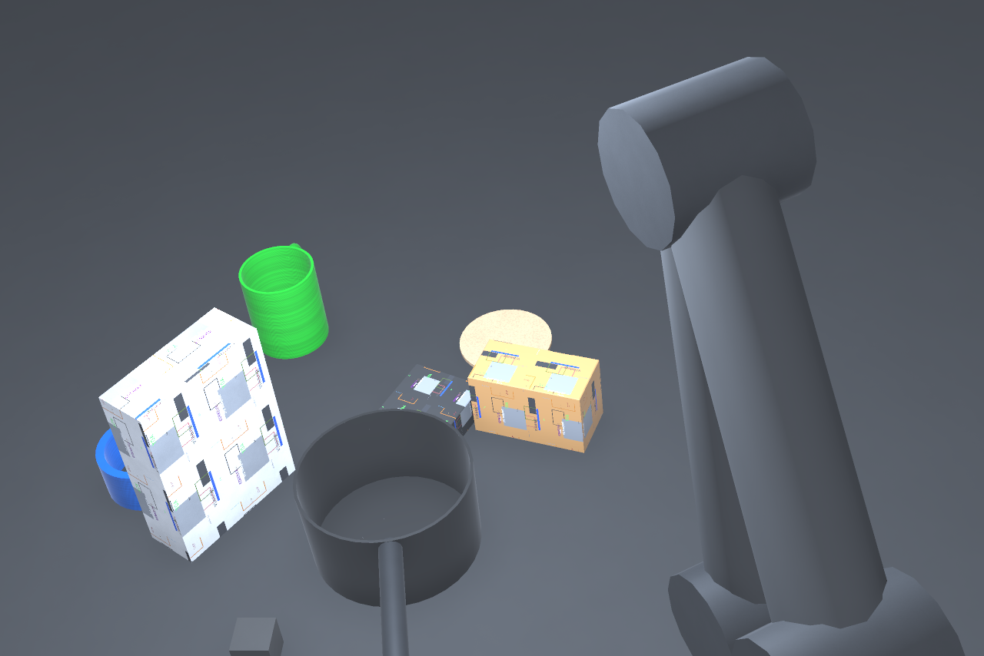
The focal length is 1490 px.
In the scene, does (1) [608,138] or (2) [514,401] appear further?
(2) [514,401]

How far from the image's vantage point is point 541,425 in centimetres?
151.4

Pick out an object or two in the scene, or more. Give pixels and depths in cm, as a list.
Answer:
- pot [388,498]: 149.4 cm

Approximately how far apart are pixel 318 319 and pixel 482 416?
244 mm

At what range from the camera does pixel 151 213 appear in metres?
1.911

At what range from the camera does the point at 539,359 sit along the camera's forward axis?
1516 mm

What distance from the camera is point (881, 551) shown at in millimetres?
1385

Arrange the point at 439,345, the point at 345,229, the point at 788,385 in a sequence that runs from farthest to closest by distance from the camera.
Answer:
the point at 345,229
the point at 439,345
the point at 788,385

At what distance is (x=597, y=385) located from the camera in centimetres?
151.9

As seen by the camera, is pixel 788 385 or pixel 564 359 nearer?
pixel 788 385

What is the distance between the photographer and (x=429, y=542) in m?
1.350

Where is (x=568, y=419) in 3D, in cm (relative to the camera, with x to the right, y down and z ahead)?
(7.6, 9.2, 149.3)

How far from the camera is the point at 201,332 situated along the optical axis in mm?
1415

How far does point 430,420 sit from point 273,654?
26.7 centimetres

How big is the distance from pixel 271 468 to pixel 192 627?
186mm

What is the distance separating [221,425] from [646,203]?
2.119 feet

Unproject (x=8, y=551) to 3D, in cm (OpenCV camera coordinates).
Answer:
(-48.5, 22.4, 149.8)

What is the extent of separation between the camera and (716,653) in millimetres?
1092
